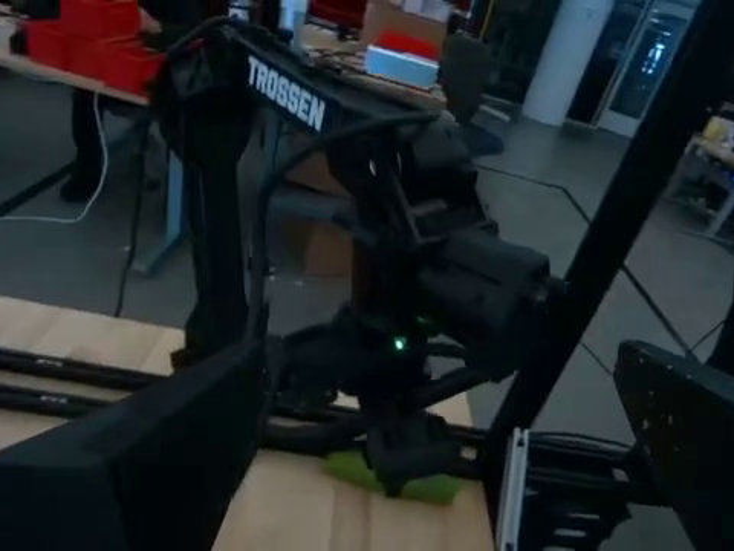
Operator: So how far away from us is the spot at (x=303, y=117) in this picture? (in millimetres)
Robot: 350 mm
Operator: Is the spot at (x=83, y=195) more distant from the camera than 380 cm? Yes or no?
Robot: No
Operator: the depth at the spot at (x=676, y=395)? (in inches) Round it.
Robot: 3 in
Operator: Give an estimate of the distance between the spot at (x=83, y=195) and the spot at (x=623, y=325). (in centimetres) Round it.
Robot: 298 cm
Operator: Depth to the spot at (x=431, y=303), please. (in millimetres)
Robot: 303 mm
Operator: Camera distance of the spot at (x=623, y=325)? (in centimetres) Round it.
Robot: 271 cm
